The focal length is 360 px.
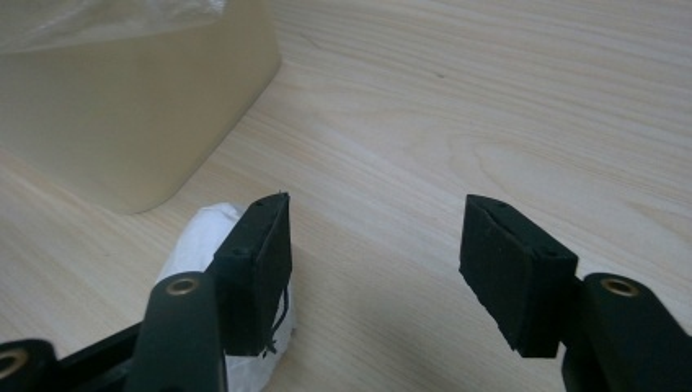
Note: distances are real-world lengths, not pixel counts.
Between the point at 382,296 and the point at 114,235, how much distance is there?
0.434 ft

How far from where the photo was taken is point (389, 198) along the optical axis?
167 millimetres

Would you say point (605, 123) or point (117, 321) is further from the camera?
point (605, 123)

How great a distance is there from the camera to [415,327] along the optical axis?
13.6cm

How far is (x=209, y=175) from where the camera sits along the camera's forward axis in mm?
185

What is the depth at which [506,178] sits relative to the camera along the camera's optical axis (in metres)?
0.166

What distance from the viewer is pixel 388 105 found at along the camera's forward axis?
0.650 feet

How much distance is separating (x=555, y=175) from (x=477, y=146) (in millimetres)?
38

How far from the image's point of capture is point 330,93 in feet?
0.680

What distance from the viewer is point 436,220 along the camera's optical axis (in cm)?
15.9

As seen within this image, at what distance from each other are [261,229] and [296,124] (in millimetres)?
127

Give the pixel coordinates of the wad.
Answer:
(200, 241)

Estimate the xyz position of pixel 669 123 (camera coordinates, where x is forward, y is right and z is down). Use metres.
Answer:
(0.173, 0.160, -0.036)

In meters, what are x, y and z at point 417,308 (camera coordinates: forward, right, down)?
(0.140, 0.028, 0.044)

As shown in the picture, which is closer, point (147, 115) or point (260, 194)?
point (147, 115)

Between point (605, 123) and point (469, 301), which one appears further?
point (605, 123)

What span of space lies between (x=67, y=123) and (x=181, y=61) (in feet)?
0.164

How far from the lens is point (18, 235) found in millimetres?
178
